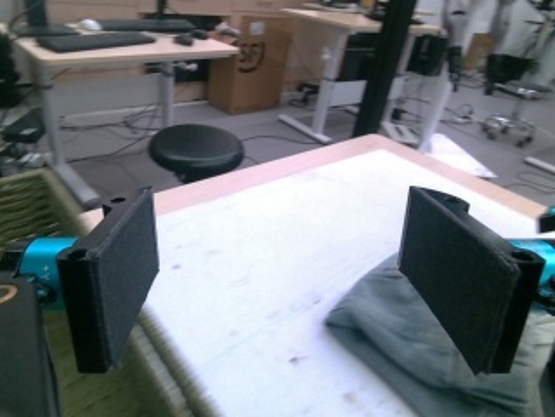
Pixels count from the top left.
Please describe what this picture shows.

The picture shows two black gripper fingers above a white-topped table with a crumpled grey fabric item on it, beside a woven basket, in a room with desks, a stool and a cardboard box.

Checking: how far is pixel (389, 388) from my camera right now? No need to be exact.

Around 32 centimeters

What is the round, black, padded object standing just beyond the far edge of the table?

It is a stool with a round black seat.

depth from camera for the white foam table mat at pixel (287, 261)
No need to be exact.

Around 43 centimeters

Give me the range from the camera to pixel (517, 110). No need to be exact.

Around 328 centimeters

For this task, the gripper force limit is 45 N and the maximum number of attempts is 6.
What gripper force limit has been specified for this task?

The specified gripper force limit is 45 N.

Along the viewing direction, how far away is pixel (66, 388)? No need to be exact.

Around 26 centimeters

